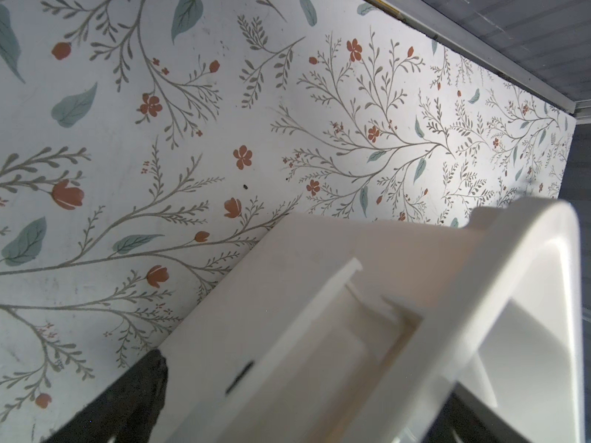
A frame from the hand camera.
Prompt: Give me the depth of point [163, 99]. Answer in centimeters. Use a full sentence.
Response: The estimated depth of point [163, 99] from the camera is 16.6 cm.

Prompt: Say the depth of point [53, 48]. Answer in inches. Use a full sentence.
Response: In camera coordinates, point [53, 48] has a depth of 5.3 in.

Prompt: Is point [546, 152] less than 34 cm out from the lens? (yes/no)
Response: No.

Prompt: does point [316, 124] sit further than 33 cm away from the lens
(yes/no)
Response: No.

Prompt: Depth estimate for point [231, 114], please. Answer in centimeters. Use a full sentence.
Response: Along the camera's viewing axis, point [231, 114] is 19.1 cm out.

